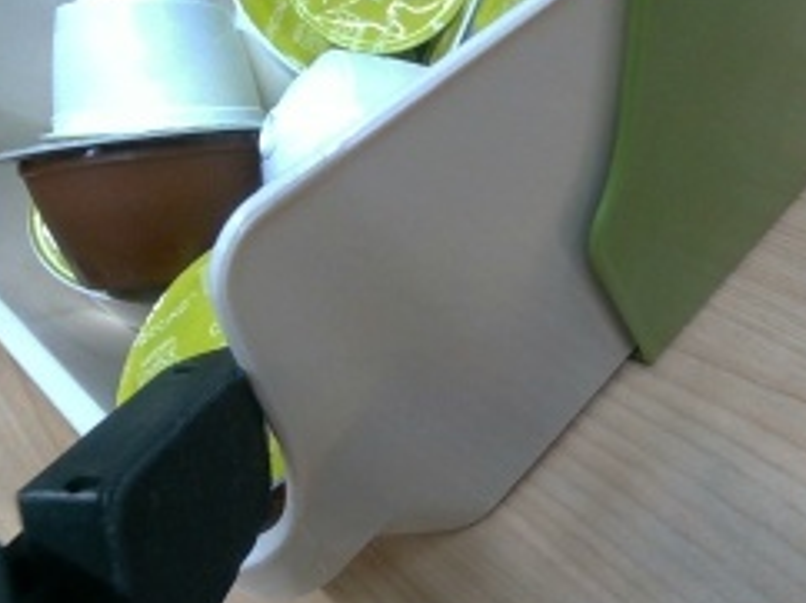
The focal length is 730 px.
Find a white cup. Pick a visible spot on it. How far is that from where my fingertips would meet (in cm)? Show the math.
Where the fingertips would meet: pixel (539, 394), depth ≈ 11.2 cm
White cup: pixel (151, 71), depth ≈ 16.6 cm
Ahead = object depth − fingertip depth = 16.6 − 11.2 = 5.4 cm
Right of the fingertips ≈ -8.5 cm
Down from the fingertips ≈ -7.1 cm
Straight-line distance = √(ahead² + right² + down²) = √(5.4² + (-8.5)² + (-7.1)²) = 12.3 cm
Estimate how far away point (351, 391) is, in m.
0.10
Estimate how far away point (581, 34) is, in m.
0.11
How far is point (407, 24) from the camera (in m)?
0.17
